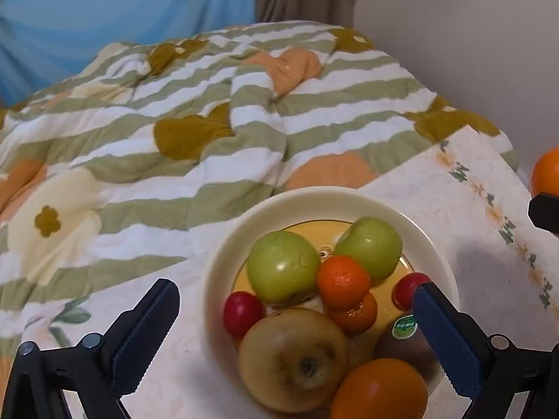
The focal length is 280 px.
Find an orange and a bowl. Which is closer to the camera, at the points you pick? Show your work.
Orange: pixel (342, 280), depth ≈ 16.6 cm
Bowl: pixel (325, 203), depth ≈ 24.2 cm
Depths: 16.6 < 24.2
Answer: orange
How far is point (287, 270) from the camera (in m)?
0.180
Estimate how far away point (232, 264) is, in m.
0.211
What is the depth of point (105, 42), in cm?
84.6
